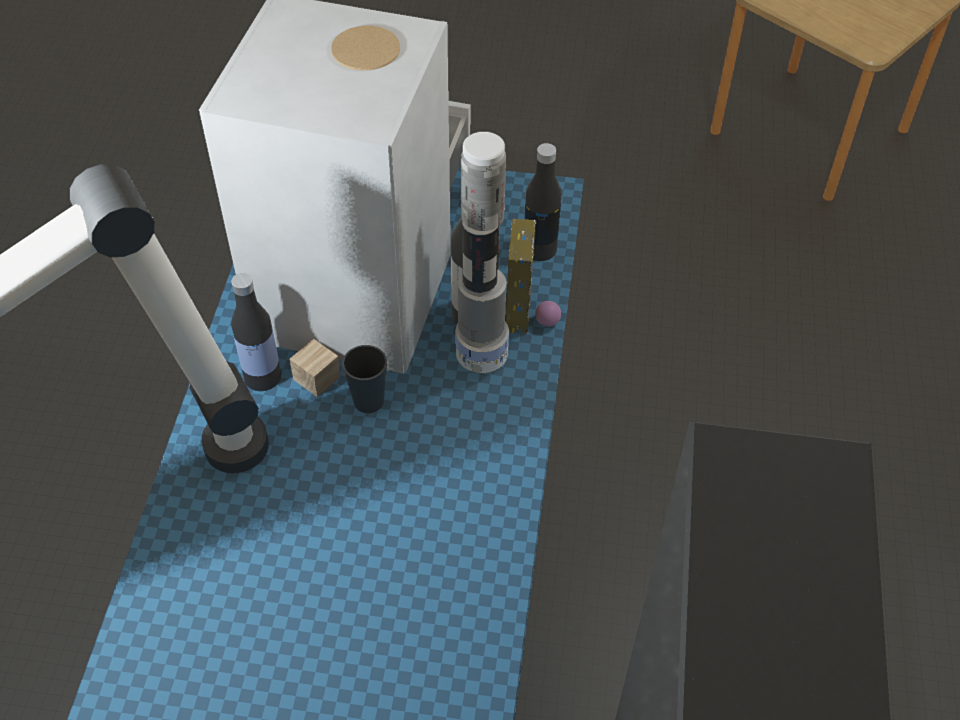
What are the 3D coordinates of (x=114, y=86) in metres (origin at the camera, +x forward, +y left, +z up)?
(3.545, 1.067, 0.799)

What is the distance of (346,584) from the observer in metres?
1.727

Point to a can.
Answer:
(482, 312)

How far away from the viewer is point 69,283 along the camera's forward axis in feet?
10.069

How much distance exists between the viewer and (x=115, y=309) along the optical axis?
3017mm

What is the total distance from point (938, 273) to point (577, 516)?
1.206m

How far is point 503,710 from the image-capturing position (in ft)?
5.297

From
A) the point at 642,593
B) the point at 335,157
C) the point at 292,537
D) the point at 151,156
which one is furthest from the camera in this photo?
the point at 151,156

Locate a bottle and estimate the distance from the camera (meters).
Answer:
(544, 204), 2.009 meters

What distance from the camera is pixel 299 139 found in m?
1.612

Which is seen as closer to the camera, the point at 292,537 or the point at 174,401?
the point at 292,537

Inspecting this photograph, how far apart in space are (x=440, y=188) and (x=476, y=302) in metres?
0.219

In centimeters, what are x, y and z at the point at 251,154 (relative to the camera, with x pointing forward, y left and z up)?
(165.8, 31.2, 28.1)

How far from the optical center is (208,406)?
1731 mm

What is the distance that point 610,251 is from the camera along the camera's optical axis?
10.347ft

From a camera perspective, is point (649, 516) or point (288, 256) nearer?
point (288, 256)

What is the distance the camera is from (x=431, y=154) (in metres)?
1.819

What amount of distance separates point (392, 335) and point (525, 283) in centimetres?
22.6

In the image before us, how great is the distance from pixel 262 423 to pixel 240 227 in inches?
11.88
